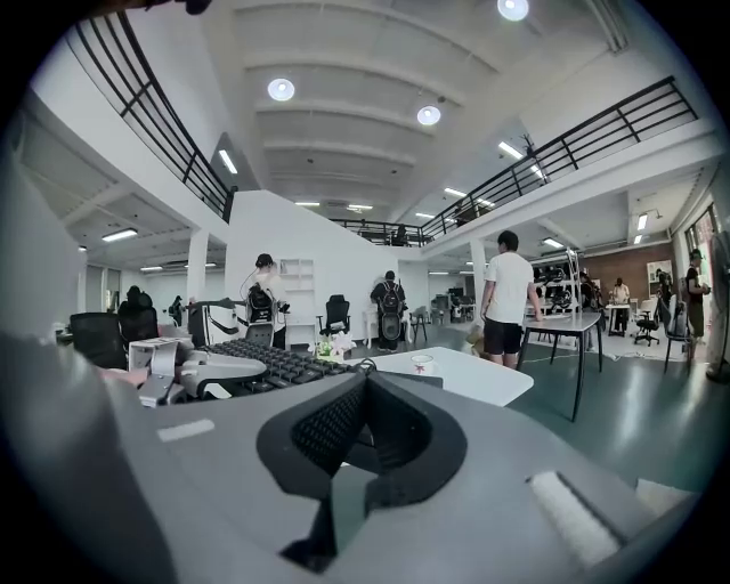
[request] how much deeper in the frame is the spot at pixel 281,149 than the spot at pixel 390,339
a: 4 ft b: 3 ft
[reply] a
[request] how much deeper in the frame is the spot at pixel 207,285 than the spot at pixel 227,276
a: 4 ft b: 6 ft
[reply] a
[request] Given 19 ft, is the spot at pixel 374,331 nearer the camera than that?
a: No b: Yes
[reply] b
[request] does the spot at pixel 227,219 sit closer to the lens than the spot at pixel 277,364 does
a: Yes b: No
[reply] b
